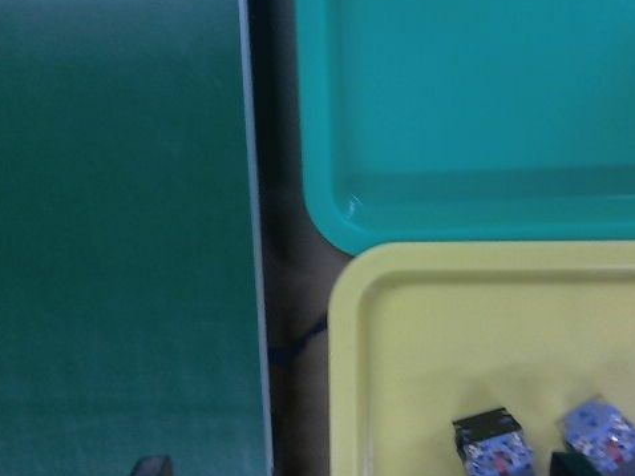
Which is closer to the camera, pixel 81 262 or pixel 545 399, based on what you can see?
pixel 81 262

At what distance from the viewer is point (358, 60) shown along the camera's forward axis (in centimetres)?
31.9

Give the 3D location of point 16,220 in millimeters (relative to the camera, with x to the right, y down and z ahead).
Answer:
(-129, -8, 262)

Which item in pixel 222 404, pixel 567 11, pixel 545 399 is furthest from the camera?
pixel 545 399

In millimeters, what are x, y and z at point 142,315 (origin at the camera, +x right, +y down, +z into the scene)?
(-77, 34, 270)

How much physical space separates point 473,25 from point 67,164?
8.27 inches

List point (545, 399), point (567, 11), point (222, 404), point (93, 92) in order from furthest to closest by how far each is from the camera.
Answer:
point (545, 399) → point (567, 11) → point (222, 404) → point (93, 92)

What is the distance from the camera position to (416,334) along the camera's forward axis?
342mm

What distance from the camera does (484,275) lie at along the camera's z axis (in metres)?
0.33

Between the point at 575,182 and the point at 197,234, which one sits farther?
the point at 575,182

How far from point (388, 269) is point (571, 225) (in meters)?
0.10

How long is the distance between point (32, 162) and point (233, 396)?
13.3cm

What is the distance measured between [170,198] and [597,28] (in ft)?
0.77

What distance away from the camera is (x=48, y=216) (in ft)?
0.86

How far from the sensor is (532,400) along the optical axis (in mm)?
350

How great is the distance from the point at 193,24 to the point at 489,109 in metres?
0.16

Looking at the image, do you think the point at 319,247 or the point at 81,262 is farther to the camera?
the point at 319,247

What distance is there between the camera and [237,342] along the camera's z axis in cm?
27.3

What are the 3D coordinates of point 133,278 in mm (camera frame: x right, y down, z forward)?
(-80, 18, 268)

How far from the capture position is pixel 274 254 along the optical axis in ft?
1.11

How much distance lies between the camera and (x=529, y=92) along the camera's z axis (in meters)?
0.32

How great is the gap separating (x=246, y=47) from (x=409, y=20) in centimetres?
10.4

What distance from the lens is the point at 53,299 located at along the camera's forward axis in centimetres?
26.8
